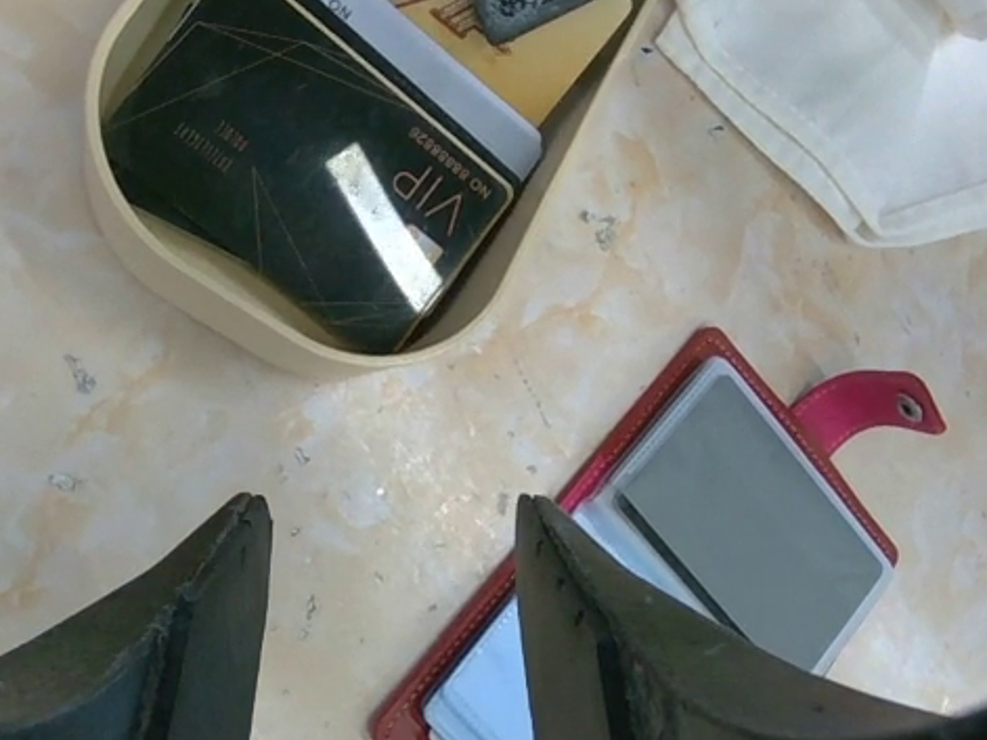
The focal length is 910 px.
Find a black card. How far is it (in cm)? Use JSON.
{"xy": [279, 145], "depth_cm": 21.9}
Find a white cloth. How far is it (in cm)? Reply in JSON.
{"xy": [920, 120], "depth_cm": 30.2}
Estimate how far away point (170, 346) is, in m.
0.224
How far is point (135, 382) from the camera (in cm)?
22.0
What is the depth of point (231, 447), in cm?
22.7
